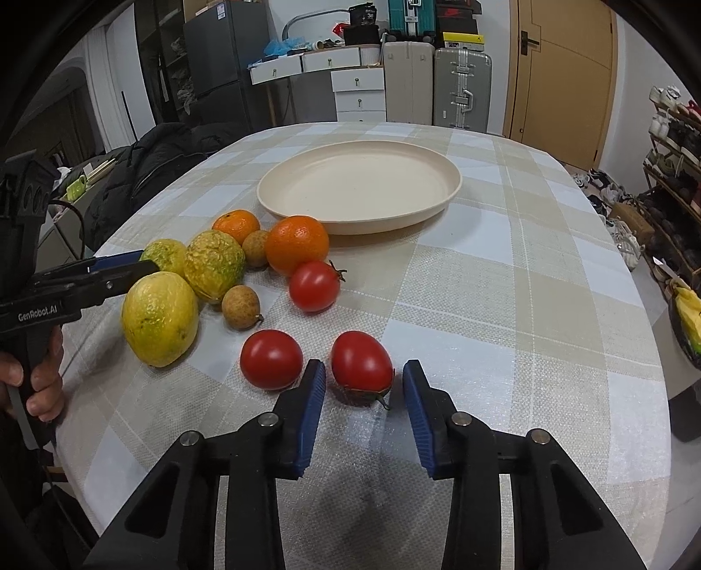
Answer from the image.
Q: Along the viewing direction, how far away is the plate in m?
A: 0.287 m
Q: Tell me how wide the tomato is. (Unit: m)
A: 0.031 m
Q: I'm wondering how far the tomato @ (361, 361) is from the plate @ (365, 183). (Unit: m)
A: 0.233 m
